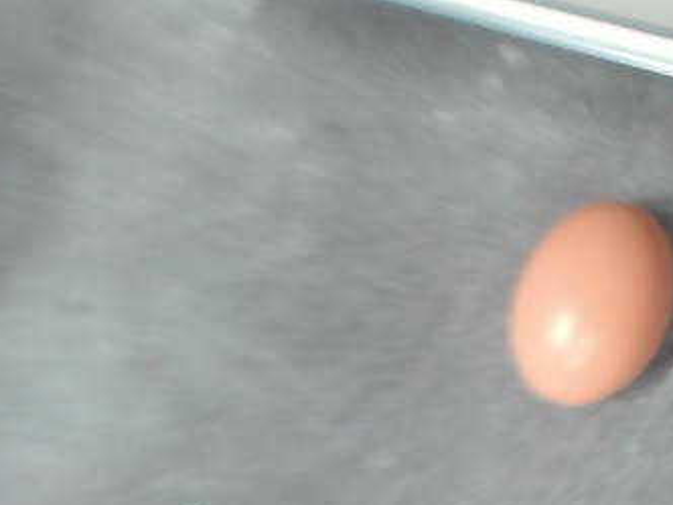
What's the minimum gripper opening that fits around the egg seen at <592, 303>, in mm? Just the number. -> 44
